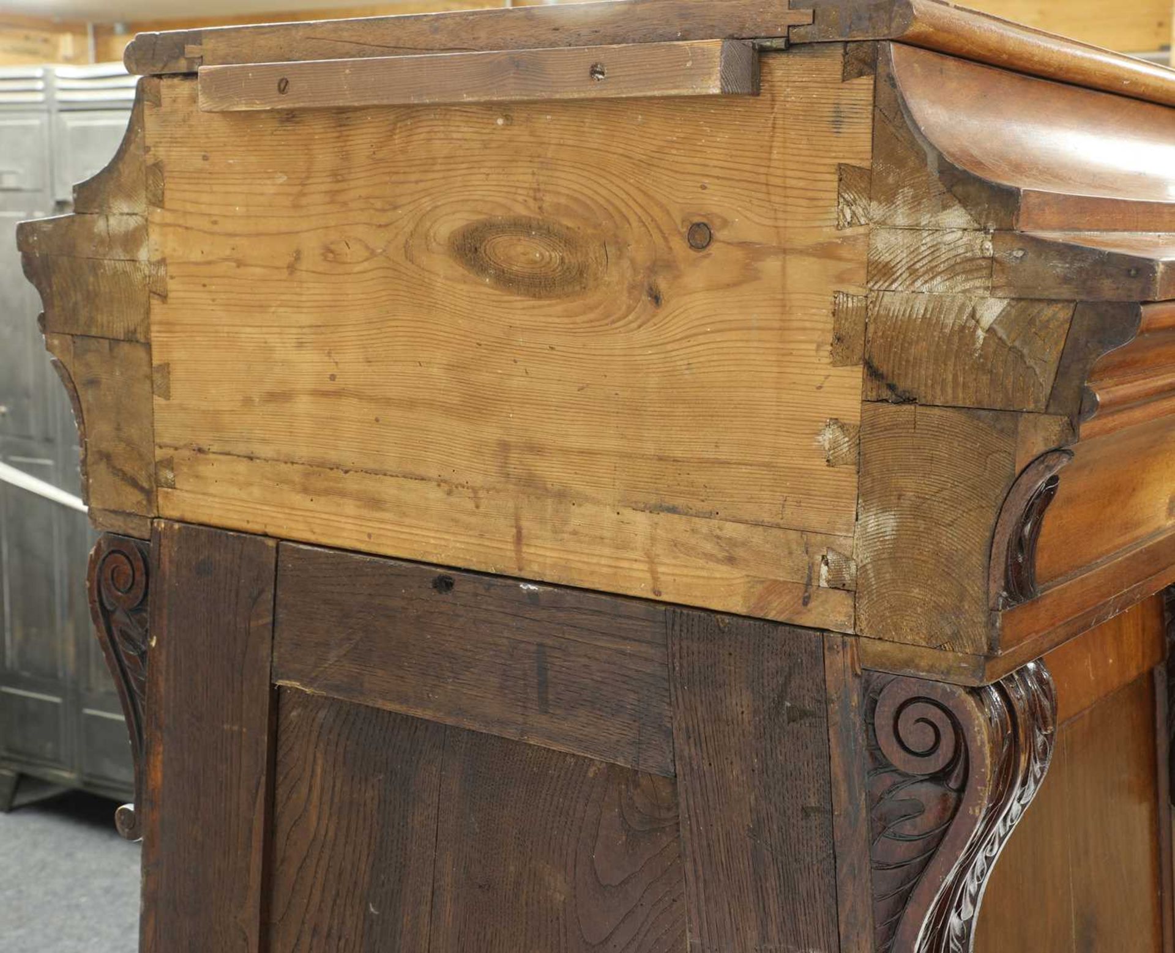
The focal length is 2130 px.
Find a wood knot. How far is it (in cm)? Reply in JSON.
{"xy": [529, 256], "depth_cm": 135.7}
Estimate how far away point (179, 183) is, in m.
1.51
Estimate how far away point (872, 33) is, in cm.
122.5
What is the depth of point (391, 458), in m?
1.44
